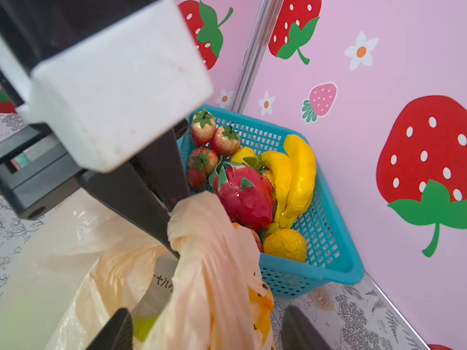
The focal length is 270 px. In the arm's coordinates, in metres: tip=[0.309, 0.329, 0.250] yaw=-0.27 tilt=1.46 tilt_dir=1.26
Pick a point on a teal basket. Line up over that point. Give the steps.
Teal basket: pixel (313, 224)
Spot straight below the gripper: (203, 324)
Offset right in the image ~ 0.230 m
Offset up in the image ~ 0.261 m
Image right, in the arm's axes = (cos(yaw), sin(yaw)) = (cos(-0.27), sin(-0.27)) = (0.964, -0.267)
Image up, in the arm's axes = (-sin(yaw), cos(yaw)) = (0.267, 0.964)
Move = offset right * image right + offset up * image up = 0.230 * (0.964, -0.267) + 0.261 * (0.267, 0.964) = (0.291, 0.190) m
Target = tip + move = (0.309, 0.329) + (0.291, 0.190) = (0.600, 0.519) m
Distance to move = sqrt(0.291**2 + 0.190**2) = 0.348 m
Lined up before the move (within 0.02 m)? 0.348 >= 0.02, so no
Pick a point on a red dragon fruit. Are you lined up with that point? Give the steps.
Red dragon fruit: pixel (242, 189)
Spot straight below the gripper: (203, 324)
Offset right in the image ~ 0.104 m
Offset up in the image ~ 0.277 m
Image right, in the arm's axes = (cos(yaw), sin(yaw)) = (cos(-0.27), sin(-0.27)) = (0.964, -0.267)
Image up, in the arm's axes = (-sin(yaw), cos(yaw)) = (0.267, 0.964)
Move = offset right * image right + offset up * image up = 0.104 * (0.964, -0.267) + 0.277 * (0.267, 0.964) = (0.174, 0.239) m
Target = tip + move = (0.309, 0.329) + (0.174, 0.239) = (0.483, 0.568) m
Distance to move = sqrt(0.174**2 + 0.239**2) = 0.296 m
Lined up (within 0.02 m)? 0.296 >= 0.02, so no
